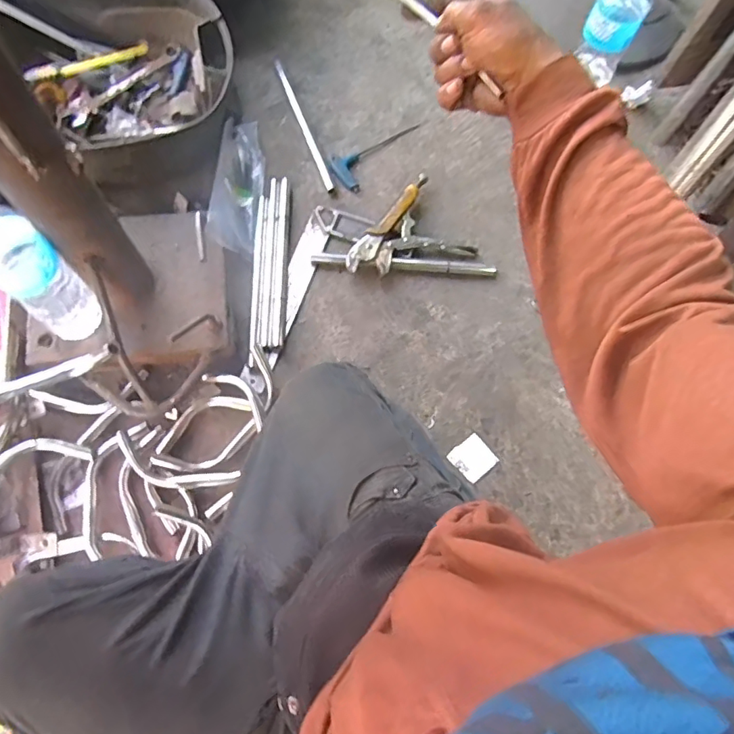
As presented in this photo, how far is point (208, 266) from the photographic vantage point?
81.3cm

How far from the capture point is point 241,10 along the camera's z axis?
980 millimetres

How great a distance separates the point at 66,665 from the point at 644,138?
3.872ft

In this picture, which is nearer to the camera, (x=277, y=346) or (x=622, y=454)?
(x=622, y=454)

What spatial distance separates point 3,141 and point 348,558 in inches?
19.27

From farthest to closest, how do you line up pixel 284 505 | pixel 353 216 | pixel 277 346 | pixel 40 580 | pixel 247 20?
1. pixel 247 20
2. pixel 353 216
3. pixel 277 346
4. pixel 284 505
5. pixel 40 580

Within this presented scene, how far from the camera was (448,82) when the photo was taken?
1.487 feet

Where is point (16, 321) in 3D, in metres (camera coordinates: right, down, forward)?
(-0.538, -0.069, 0.769)

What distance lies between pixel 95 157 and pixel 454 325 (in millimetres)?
646

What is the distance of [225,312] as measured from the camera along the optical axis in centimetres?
79.5

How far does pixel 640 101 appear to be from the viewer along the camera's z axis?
987 mm

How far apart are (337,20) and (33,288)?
805 millimetres

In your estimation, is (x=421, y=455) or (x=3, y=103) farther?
(x=421, y=455)

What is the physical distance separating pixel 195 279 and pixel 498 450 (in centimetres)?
54.6

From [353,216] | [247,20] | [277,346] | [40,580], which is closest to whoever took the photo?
[40,580]

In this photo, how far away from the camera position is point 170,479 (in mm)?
739

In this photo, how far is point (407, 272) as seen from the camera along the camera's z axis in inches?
34.57

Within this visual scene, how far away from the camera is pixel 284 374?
0.82 metres

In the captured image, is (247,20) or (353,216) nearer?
(353,216)

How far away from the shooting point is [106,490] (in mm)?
737

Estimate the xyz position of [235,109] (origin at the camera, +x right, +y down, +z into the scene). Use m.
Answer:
(-0.240, -0.466, 0.941)

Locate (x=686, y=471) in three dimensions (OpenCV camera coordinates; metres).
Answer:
(0.175, 0.058, 0.288)

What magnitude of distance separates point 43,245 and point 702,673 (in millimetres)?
710
